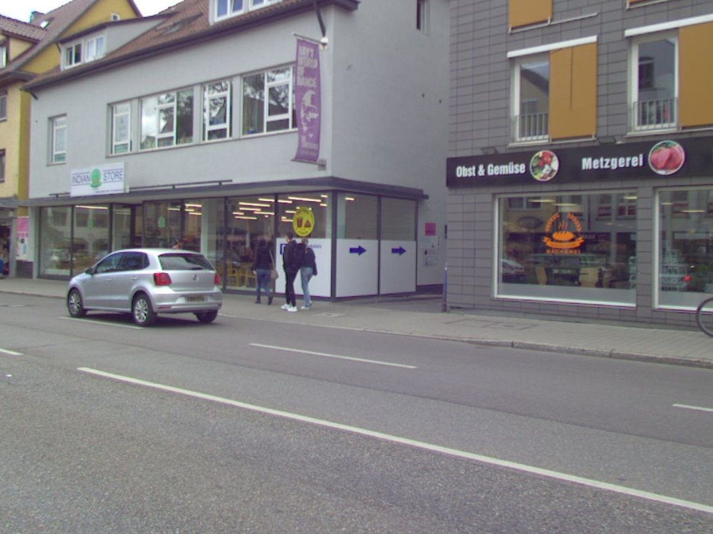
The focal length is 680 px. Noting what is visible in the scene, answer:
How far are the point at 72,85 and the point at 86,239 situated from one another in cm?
699

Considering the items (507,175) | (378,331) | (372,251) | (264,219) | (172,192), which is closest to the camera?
(378,331)

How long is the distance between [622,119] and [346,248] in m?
7.99

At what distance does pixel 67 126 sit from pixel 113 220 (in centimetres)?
454

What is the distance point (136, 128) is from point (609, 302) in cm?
1720

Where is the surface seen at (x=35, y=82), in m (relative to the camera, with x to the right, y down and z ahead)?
(-13.18, -7.36, 27.08)

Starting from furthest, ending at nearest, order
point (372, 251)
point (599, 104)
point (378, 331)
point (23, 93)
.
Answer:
1. point (23, 93)
2. point (372, 251)
3. point (599, 104)
4. point (378, 331)

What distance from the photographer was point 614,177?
43.0 ft

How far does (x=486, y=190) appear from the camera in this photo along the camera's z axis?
14.8m

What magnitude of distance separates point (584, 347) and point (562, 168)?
4752mm

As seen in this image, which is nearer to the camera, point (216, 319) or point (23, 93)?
point (216, 319)

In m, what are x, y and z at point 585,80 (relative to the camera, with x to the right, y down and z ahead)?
(4.50, -3.58, 13.34)

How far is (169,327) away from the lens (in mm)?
11840

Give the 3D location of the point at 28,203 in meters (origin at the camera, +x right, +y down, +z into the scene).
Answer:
(-13.34, -2.52, 26.99)

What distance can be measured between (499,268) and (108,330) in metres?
8.22

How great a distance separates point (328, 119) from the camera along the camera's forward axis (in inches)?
704

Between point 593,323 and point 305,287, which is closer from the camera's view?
point 593,323

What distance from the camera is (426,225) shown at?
2150 centimetres

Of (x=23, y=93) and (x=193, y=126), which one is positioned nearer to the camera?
(x=193, y=126)

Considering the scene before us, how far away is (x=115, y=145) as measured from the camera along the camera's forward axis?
80.5 ft

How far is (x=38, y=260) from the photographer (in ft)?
93.0

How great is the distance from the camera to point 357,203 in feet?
74.3

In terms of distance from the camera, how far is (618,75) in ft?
42.7
